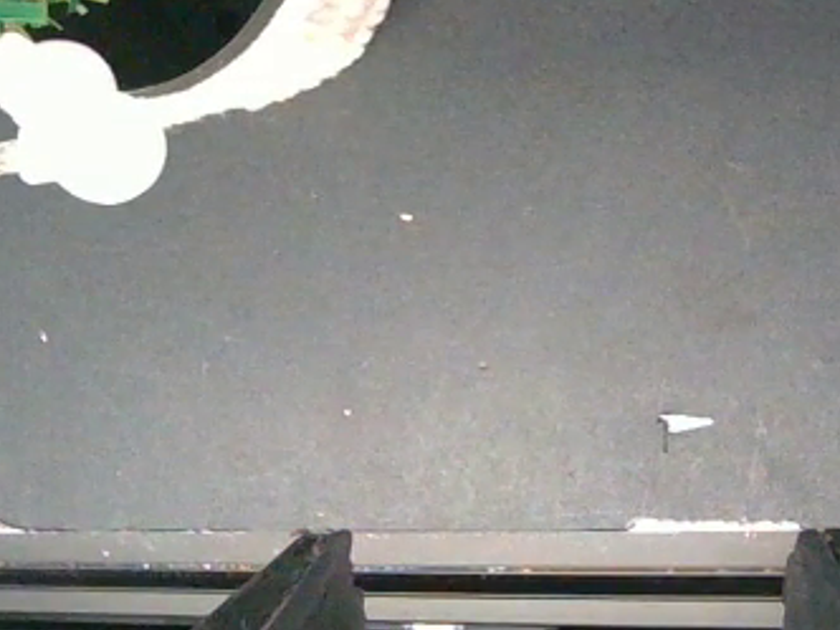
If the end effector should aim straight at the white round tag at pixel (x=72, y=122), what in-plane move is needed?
About 0.067 m left and 0.028 m up.
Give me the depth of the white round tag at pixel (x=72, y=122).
0.131 m from the camera.
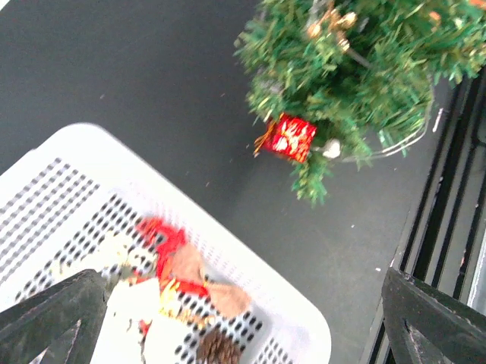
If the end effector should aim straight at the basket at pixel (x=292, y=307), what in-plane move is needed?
About 0.042 m right and 0.148 m down.
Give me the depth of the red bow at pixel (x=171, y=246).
0.351 m from the camera.
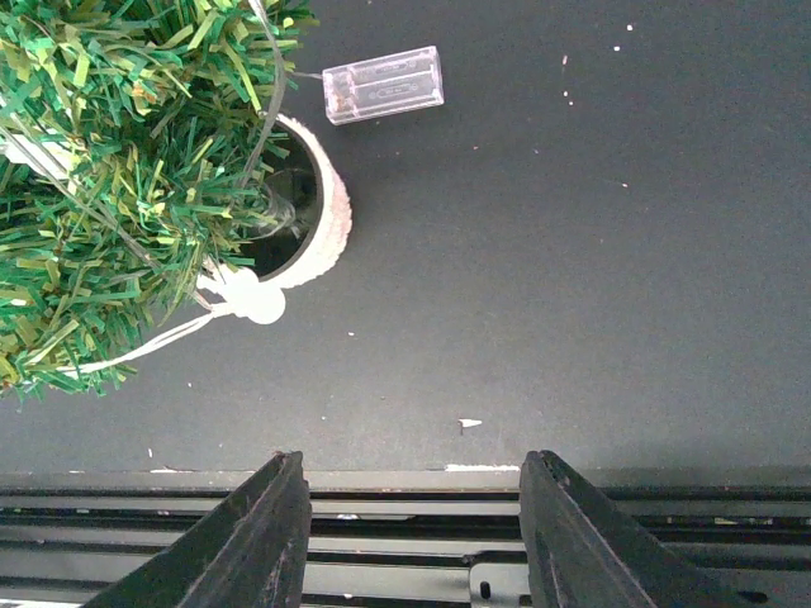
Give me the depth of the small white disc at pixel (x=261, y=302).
0.183 m from the camera.
